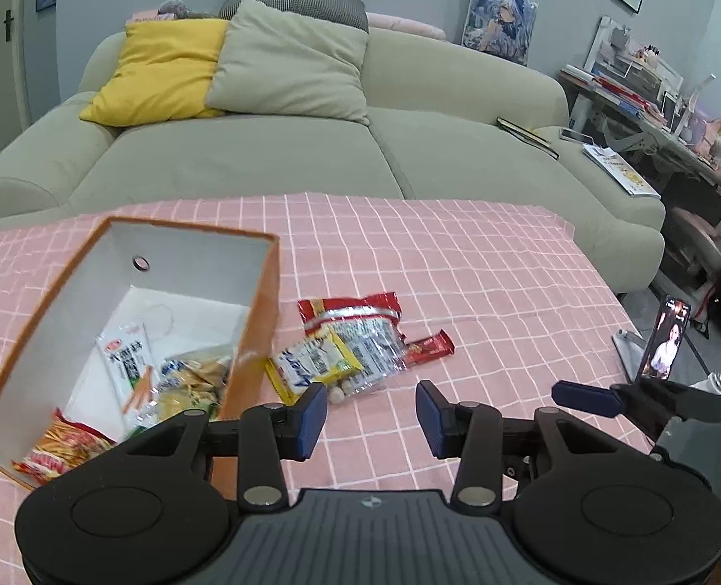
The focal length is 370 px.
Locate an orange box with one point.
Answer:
(259, 319)

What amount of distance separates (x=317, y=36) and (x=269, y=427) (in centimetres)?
109.5

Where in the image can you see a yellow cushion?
(159, 70)

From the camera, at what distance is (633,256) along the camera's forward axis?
91.5cm

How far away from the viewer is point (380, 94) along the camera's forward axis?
3.559ft

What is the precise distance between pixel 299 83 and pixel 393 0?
2.155 feet

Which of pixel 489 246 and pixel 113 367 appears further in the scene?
pixel 489 246

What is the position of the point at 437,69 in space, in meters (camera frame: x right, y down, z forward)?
(0.269, -0.802, 1.105)

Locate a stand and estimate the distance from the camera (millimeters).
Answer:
[629,354], 455 millimeters

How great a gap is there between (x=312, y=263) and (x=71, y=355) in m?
0.33

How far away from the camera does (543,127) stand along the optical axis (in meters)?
1.28

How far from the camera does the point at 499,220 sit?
0.68 meters

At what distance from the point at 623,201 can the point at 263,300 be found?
1127mm

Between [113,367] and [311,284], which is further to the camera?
[311,284]

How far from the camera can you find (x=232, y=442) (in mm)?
93

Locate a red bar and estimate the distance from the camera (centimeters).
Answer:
(430, 346), 40.8 centimeters

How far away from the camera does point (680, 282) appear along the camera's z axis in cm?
128.4

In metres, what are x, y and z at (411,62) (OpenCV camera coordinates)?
(0.171, -0.800, 1.071)

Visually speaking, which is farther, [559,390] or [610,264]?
[610,264]

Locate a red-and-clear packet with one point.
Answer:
(364,323)

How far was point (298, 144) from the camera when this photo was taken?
29.61 inches

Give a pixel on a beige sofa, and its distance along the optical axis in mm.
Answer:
(280, 157), 700 mm

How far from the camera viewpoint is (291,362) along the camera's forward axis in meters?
0.36
